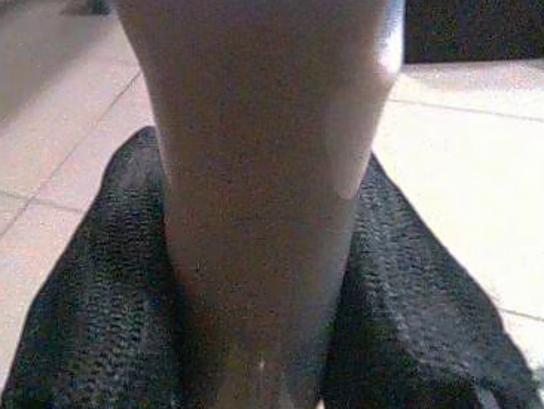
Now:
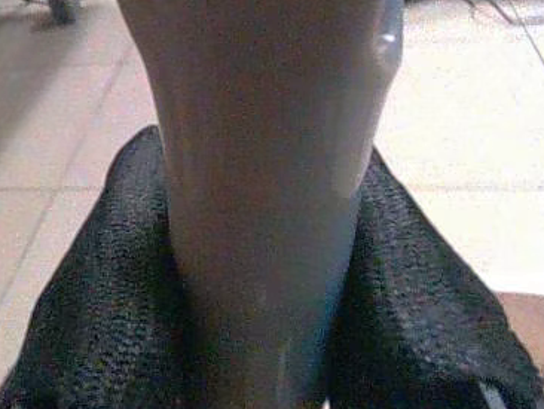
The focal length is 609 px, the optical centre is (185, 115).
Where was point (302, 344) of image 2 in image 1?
on the gripper
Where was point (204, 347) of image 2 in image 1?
on the gripper
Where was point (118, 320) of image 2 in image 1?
on the gripper
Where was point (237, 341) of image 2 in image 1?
on the gripper
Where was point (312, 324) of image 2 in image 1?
on the gripper
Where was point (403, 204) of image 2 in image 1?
on the gripper
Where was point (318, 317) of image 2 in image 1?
on the gripper
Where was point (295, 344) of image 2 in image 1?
on the gripper
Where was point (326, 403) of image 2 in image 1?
on the gripper
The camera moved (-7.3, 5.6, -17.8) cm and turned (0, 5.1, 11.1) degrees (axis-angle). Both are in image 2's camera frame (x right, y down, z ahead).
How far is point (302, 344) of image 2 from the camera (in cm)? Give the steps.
Match in image 1: it moves with the camera, so can't triangulate
Estimated depth ~ 6.2 cm
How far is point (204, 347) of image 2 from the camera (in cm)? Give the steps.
Match in image 1: it moves with the camera, so can't triangulate
Estimated depth ~ 6.6 cm
